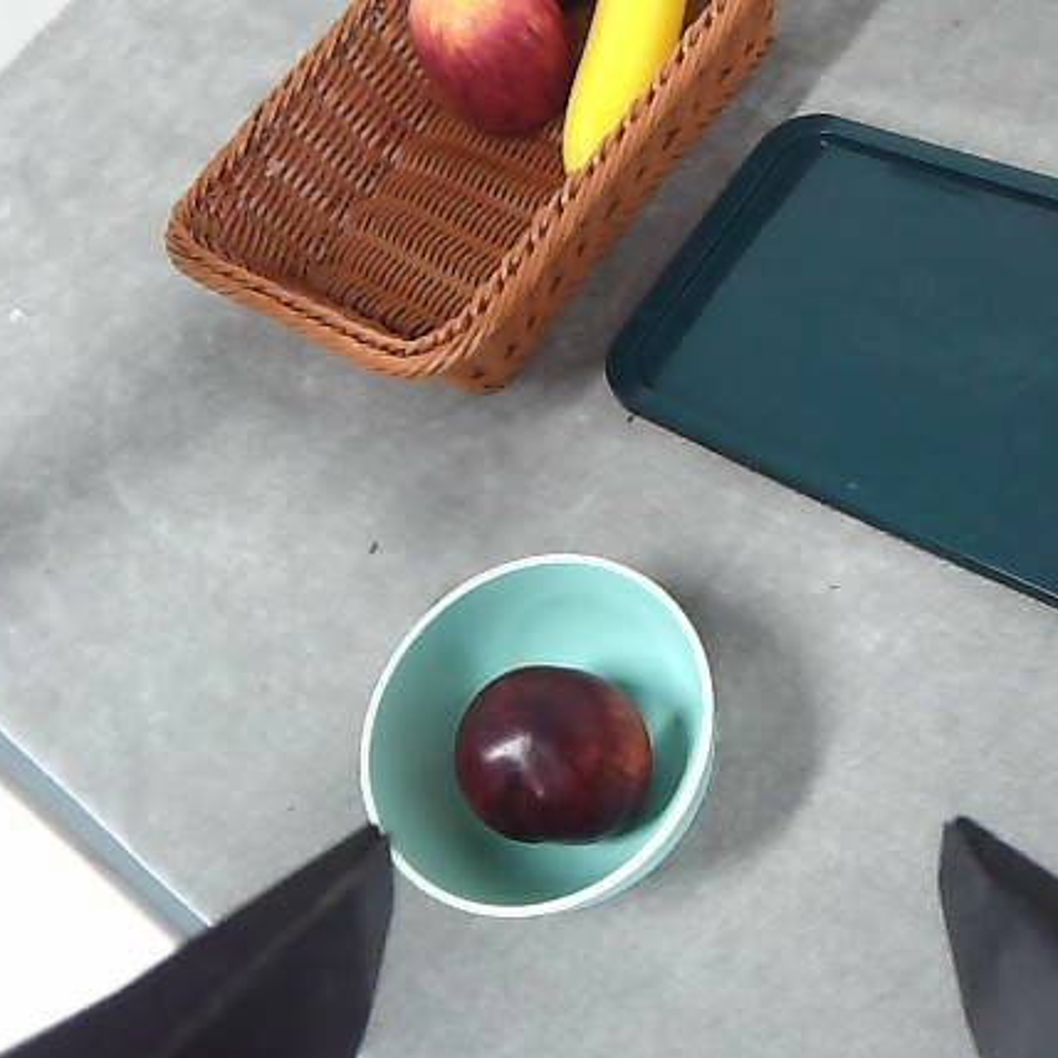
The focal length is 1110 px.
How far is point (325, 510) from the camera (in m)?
0.489
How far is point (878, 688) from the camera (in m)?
0.384
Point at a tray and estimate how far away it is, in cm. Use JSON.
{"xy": [1014, 372], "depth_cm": 41.8}
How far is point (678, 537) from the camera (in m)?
0.434
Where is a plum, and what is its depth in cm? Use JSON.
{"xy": [557, 755], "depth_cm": 34.5}
